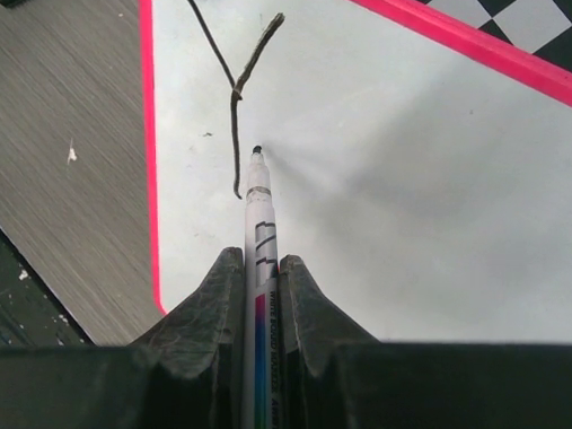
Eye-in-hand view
How far away does the surface at (433, 239) sit from the point where this was shot?
Answer: 18.6 cm
How far away does the board at (478, 189) sit from the point where this was shot?
Answer: 15.9 cm
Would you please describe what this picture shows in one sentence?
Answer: A dark gripper holds a white marker with its black tip pointing at a pink-edged whiteboard that has a dark Y-like line drawn on it, with a grey wood-grain surface to the left and a black-and-white checkered pattern in the top right corner.
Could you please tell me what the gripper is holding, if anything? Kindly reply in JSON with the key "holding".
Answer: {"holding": "white marker"}
What's the camera depth reading for the surface at (1, 173)?
Answer: 43.9 cm
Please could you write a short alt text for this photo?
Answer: A gripper holds a marker over a whiteboard with a pink edge.
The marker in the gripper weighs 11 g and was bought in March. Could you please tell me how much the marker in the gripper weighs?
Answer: The marker weighs 11 g.
What depth does the camera see the white marker at (258, 216) at?
Answer: 15.1 cm
